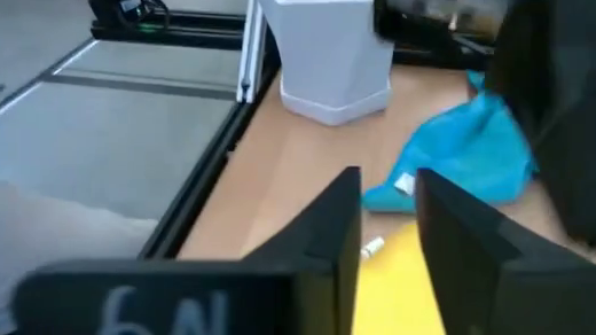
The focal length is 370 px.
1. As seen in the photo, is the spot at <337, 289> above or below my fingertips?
In the photo, the spot at <337, 289> is below the fingertips.
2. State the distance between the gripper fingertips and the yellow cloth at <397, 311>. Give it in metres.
Close to 0.174 m.
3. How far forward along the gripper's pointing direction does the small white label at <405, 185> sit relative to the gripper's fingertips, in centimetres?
17.9 cm or so.
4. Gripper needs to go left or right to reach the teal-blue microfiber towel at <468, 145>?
right
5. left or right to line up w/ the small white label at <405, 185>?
Going by the photo, right.
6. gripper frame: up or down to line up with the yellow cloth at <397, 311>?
For pointing at the yellow cloth at <397, 311>, the required vertical shift in the gripper's own frame is down.
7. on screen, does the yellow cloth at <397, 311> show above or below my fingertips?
The yellow cloth at <397, 311> appears below the fingertips in the shot.
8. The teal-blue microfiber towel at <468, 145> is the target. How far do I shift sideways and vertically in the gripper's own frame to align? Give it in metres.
It's 0.104 m right and 0.081 m down in the gripper's frame.
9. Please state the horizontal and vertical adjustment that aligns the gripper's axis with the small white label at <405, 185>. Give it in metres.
In the end effector's frame, pointing the fingers straight at the small white label at <405, 185> calls for a shift of 0.038 m right and 0.097 m down.
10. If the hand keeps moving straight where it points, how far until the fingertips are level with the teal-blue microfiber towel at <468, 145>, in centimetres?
22.8 cm along the approach axis.
